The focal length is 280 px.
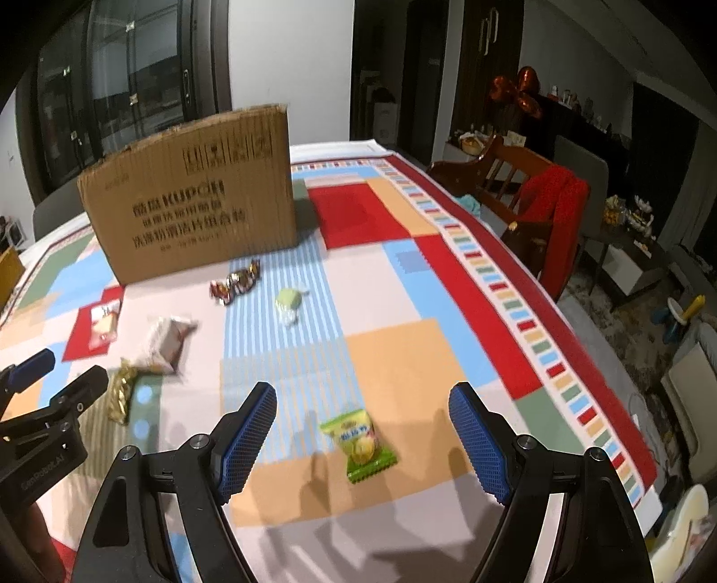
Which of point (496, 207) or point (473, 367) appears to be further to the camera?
point (496, 207)

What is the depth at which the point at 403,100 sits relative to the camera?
265.2 centimetres

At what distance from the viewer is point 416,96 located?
2436 mm

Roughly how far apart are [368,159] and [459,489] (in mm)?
589

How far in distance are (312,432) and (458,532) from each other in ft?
0.38

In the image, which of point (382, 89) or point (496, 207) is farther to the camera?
point (382, 89)

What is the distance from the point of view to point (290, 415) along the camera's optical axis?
0.17m

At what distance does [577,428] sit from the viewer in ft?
0.52

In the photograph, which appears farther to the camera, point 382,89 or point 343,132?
point 382,89

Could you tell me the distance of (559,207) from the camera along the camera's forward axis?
451 millimetres

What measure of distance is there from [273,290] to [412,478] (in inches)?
7.76

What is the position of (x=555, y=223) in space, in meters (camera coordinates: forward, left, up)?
(0.459, -0.407, 0.181)

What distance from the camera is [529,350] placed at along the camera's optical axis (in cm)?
21.3

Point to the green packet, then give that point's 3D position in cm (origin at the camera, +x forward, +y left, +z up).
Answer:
(359,437), at (15.1, 0.2, -7.6)

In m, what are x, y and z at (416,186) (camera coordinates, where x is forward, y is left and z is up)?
(0.426, -0.091, 0.204)

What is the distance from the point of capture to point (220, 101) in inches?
36.27

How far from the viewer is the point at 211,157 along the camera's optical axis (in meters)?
0.19

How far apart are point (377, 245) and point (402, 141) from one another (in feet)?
11.35
